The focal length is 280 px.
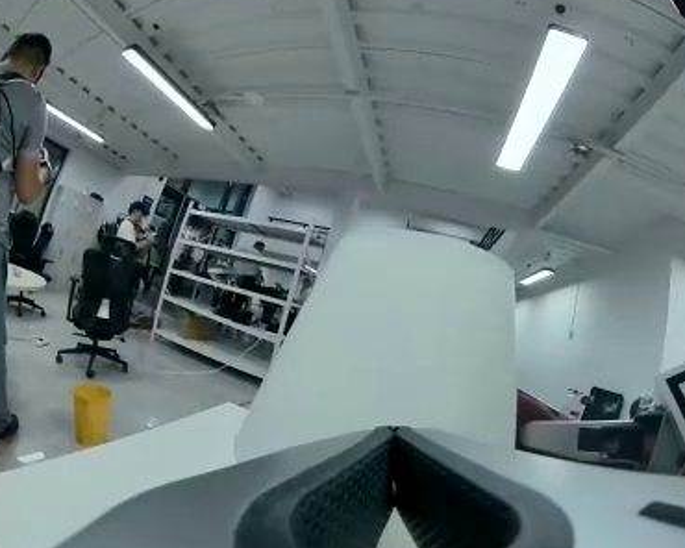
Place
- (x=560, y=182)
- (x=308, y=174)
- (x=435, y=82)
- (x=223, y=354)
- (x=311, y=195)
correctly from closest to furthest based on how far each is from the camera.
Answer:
(x=435, y=82) < (x=560, y=182) < (x=223, y=354) < (x=308, y=174) < (x=311, y=195)

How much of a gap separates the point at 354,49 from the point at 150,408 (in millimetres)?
2994

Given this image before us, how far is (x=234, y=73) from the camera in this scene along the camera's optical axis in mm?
2350

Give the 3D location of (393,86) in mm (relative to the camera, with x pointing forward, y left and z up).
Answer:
(2041, -369, 1545)

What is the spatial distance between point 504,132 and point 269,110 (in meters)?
2.375

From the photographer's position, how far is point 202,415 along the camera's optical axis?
0.594 metres

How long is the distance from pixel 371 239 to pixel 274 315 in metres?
3.410

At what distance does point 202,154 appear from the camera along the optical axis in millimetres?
4180

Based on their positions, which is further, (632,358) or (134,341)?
(134,341)

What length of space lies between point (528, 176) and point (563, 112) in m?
0.957

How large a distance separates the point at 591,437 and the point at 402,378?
17.7cm

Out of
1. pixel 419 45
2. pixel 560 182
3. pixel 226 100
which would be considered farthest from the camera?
pixel 226 100

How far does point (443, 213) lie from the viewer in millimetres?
3293

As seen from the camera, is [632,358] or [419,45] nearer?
[419,45]

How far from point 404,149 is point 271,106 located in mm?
1484

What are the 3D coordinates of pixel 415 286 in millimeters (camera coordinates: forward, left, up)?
(158, -42, -7)

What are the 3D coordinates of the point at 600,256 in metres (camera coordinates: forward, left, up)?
(2.856, -3.491, 0.304)

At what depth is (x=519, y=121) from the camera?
4.642 feet

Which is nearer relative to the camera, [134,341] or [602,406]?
[602,406]

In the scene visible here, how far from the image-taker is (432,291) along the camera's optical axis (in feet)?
0.508

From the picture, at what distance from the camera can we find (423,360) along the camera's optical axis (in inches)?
5.55

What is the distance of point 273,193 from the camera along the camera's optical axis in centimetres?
580.5

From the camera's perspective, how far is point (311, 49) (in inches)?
74.89
